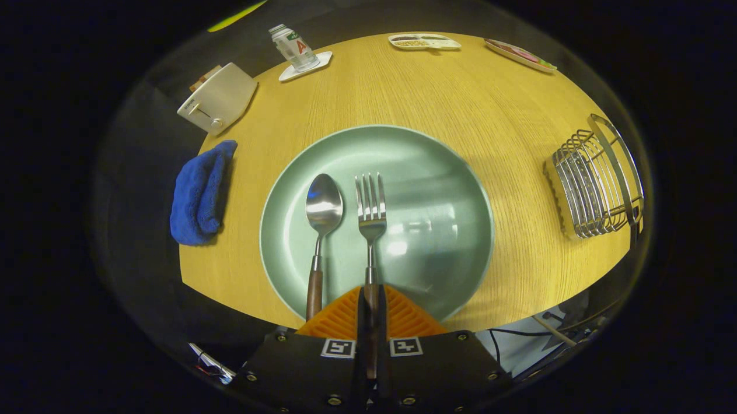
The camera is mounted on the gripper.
Query: Could you work out the distance between the surface at column 287, row 207 and the surface at column 385, row 246? Answer in metres. No need to be exact. Answer in a sentence.
Result: A straight line from the surface at column 287, row 207 to the surface at column 385, row 246 would be 0.11 m long.
Query: Let me check the distance from the surface at column 258, row 204 to the surface at column 276, row 176. Answer in metres. No need to be exact. Answer in a sentence.
Result: The surface at column 258, row 204 and the surface at column 276, row 176 sit about 0.05 m from each other.
Query: What's the range from the camera to the surface at column 385, row 246? Answer in metres. No need to be exact. Answer in a sentence.
Result: From the look of it, the surface at column 385, row 246 is 0.16 m from the camera.
Query: The surface at column 276, row 176 — depth? Answer in metres. No need to be exact. Answer in a sentence.
Result: The depth of the surface at column 276, row 176 is 0.22 m.
Query: Tell me how far into the scene the surface at column 523, row 197 sits, measured from the camera. Answer in metres. No need to be exact. Answer in a sentence.
Result: Along the camera's viewing axis, the surface at column 523, row 197 is 0.14 m out.
Query: What depth would a depth sensor at the camera report for the surface at column 258, row 204? Answer in metres. No need to be exact. Answer in a sentence.
Result: The camera sees the surface at column 258, row 204 at a depth of 0.21 m.
